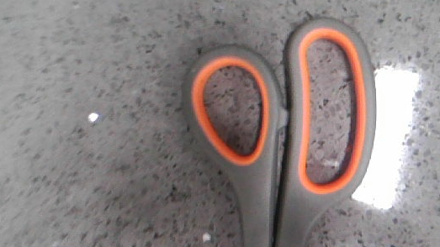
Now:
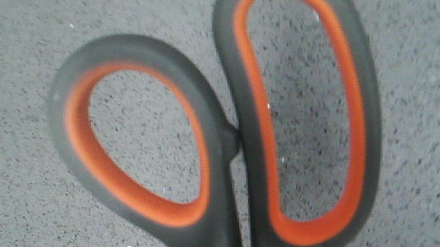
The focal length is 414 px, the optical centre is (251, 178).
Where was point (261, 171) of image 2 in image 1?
moved
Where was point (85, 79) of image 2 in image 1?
moved
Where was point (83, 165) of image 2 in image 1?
moved
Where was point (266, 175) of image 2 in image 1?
moved
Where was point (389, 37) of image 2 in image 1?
out of view
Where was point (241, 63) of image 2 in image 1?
moved
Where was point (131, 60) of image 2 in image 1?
moved
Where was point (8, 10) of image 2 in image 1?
out of view
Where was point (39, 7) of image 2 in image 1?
out of view
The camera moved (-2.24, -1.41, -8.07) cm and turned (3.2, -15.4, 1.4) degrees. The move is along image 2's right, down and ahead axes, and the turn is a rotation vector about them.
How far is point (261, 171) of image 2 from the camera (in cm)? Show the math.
Same point in image 1: it moved, so can't triangulate
Depth by eye: about 10.0 cm
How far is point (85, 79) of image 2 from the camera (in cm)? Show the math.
Same point in image 1: it moved, so can't triangulate
Depth by eye: about 9.3 cm
